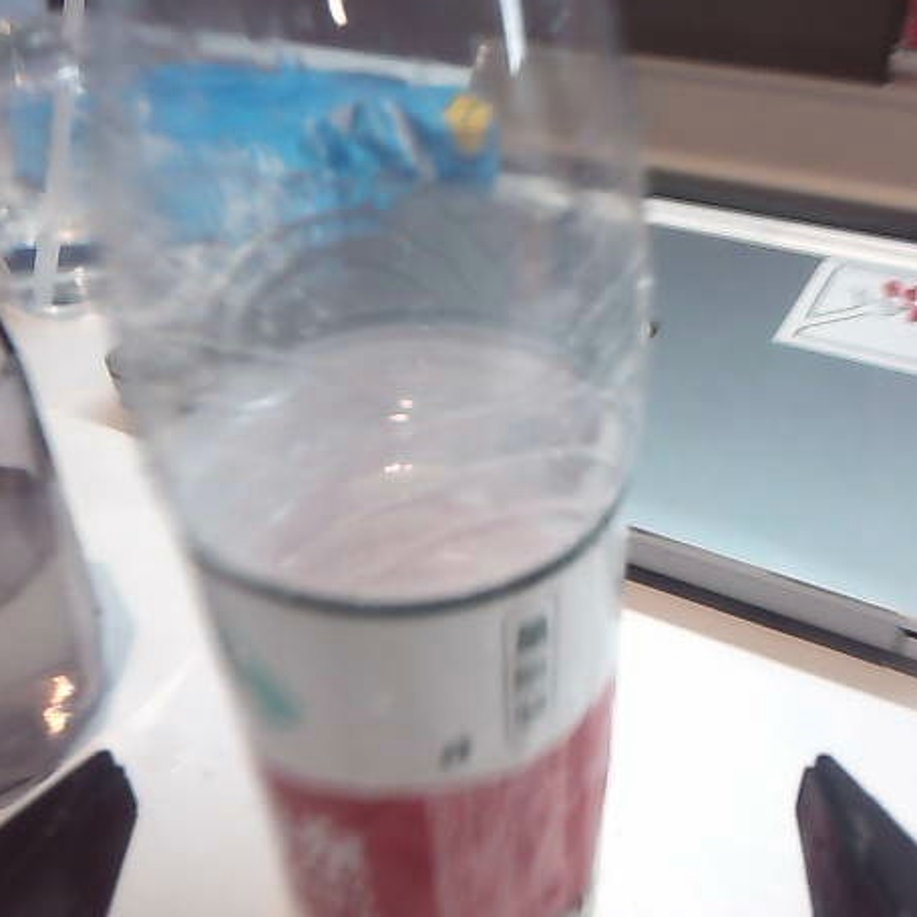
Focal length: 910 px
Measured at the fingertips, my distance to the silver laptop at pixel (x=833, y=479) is 22.0 cm.
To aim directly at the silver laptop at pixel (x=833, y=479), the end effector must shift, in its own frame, down.
